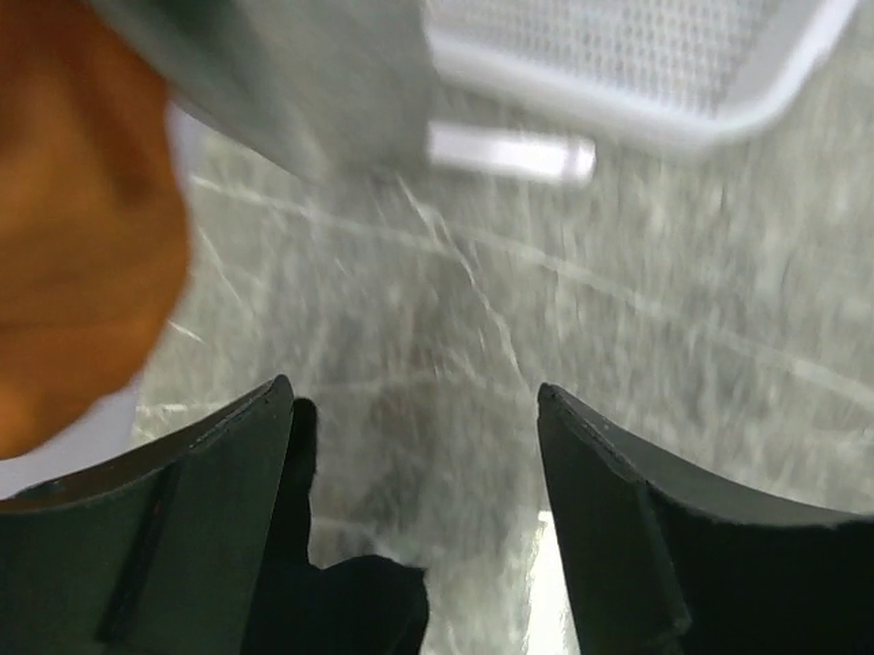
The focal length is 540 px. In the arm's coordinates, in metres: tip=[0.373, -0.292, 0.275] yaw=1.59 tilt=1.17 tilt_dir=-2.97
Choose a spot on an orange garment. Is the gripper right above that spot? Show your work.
Orange garment: at (92, 210)
Going straight down, the gripper lands at: (550, 443)
Gap right in the image ≈ -0.167 m
Gap up in the image ≈ 0.092 m
Image right, in the arm's axes = (cos(yaw), sin(yaw)) = (cos(1.59), sin(1.59)) = (-0.019, 1.000)
Image up, in the arm's axes = (-sin(yaw), cos(yaw)) = (-1.000, -0.019)
Move = gap right × image right + gap up × image up = -0.167 × (-0.019, 1.000) + 0.092 × (-1.000, -0.019) = (-0.089, -0.169) m
Target = tip + move = (0.373, -0.292) + (-0.089, -0.169) = (0.284, -0.461) m
Distance to move = √((-0.089)² + (-0.169)²) = 0.191 m
Lined up (within 0.02 m)? 0.191 ≥ 0.02, so no
